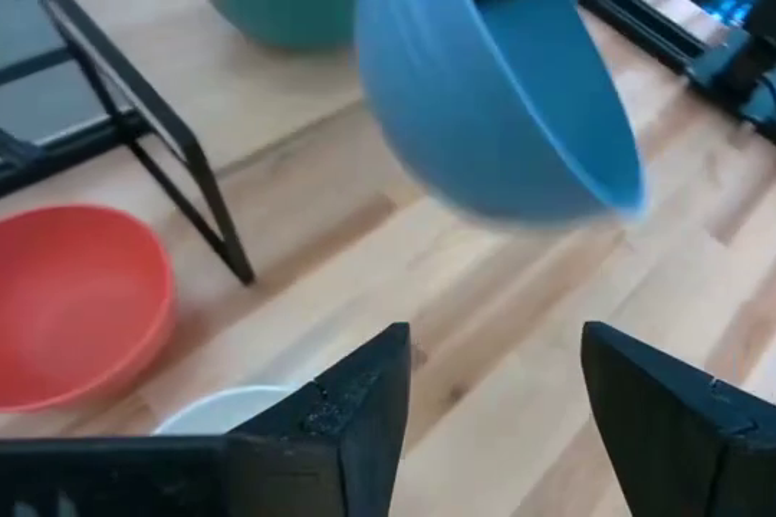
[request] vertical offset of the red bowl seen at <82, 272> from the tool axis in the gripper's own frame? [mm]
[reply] It's 77 millimeters down.
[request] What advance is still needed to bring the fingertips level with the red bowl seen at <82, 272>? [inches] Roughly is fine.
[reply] Something like 10 inches.
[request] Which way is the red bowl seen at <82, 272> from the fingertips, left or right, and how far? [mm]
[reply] 311 millimeters to the left, roughly.
